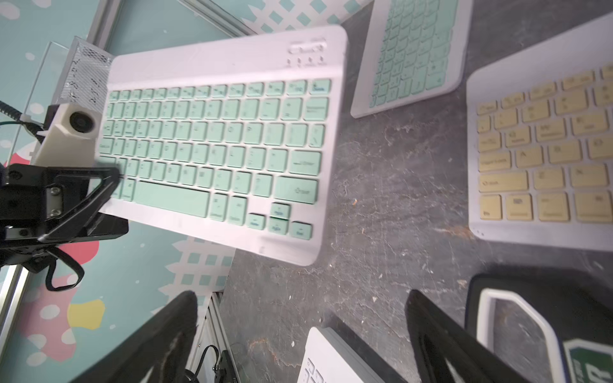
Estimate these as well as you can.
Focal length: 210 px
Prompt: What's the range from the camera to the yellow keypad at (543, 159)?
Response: 16.2 cm

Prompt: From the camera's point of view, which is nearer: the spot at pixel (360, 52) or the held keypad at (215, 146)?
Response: The held keypad at (215, 146)

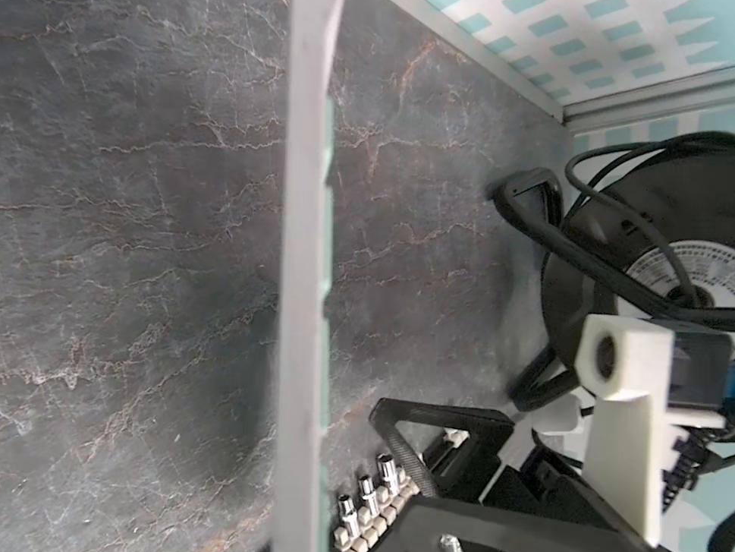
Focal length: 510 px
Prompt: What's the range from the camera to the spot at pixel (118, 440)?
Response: 21.7 cm

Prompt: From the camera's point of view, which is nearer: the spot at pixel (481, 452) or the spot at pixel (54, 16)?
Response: The spot at pixel (54, 16)

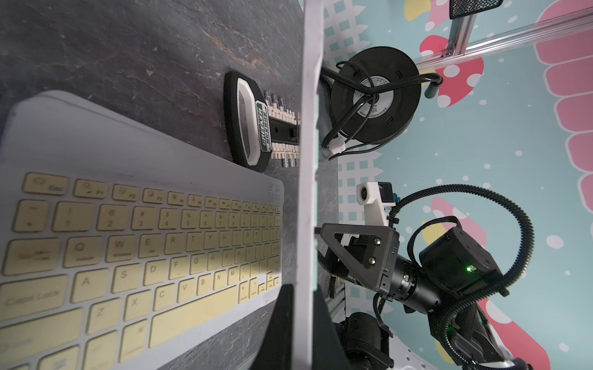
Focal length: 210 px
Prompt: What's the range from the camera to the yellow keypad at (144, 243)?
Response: 13.7 cm

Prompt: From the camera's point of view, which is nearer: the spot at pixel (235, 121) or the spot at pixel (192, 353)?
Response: The spot at pixel (192, 353)

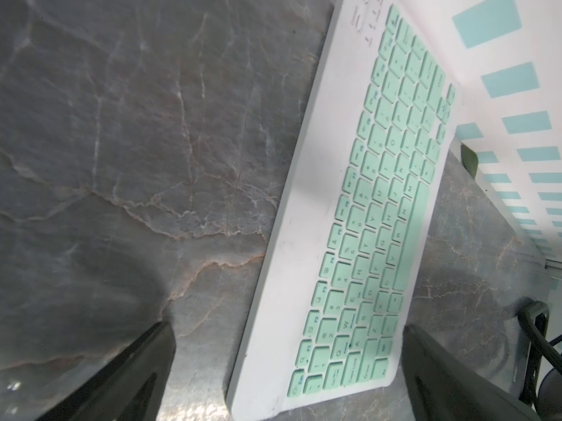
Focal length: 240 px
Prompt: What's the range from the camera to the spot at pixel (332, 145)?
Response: 13.5 cm

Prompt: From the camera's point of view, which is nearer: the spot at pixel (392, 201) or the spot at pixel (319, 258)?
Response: The spot at pixel (319, 258)

